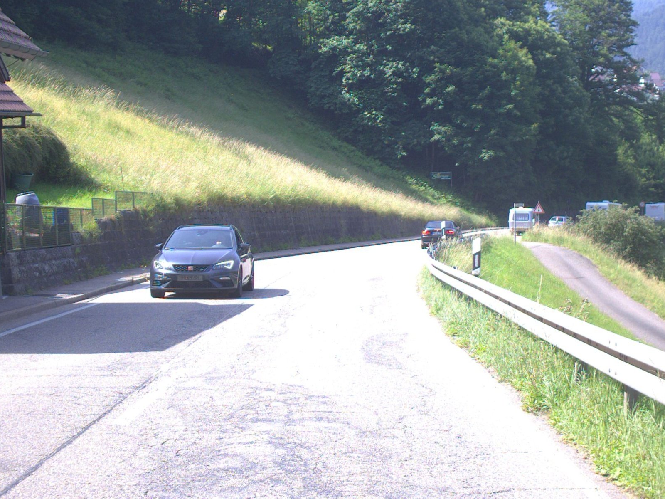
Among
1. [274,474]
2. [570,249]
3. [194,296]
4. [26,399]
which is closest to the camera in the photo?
[274,474]

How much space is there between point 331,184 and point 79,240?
4308 centimetres

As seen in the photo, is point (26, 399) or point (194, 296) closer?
point (26, 399)

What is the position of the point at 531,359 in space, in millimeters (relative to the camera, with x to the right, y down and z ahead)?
(1855, 1016, 13299)

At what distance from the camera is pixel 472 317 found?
20687mm

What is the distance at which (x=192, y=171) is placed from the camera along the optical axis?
174 feet

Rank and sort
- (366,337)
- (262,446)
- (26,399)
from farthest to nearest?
(366,337), (26,399), (262,446)

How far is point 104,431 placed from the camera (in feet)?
33.7

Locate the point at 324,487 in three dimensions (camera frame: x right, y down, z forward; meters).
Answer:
(-0.04, 1.36, 8.18)

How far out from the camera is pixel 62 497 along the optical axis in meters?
7.75

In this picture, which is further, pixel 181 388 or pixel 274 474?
pixel 181 388

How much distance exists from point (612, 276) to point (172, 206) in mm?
31383

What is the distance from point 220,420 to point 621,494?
3683mm

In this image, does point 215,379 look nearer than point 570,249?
Yes

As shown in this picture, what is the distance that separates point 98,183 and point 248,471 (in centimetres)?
3902

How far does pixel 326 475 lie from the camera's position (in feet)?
28.3

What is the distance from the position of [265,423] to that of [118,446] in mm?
1432

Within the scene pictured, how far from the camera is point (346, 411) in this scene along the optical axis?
11489 mm

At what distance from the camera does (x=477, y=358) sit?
53.6ft

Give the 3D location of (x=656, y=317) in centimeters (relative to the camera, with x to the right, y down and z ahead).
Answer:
(1437, 301, 6337)

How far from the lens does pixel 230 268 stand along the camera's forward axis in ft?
92.9

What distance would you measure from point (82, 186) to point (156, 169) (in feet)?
20.6

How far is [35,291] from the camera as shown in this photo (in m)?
26.9
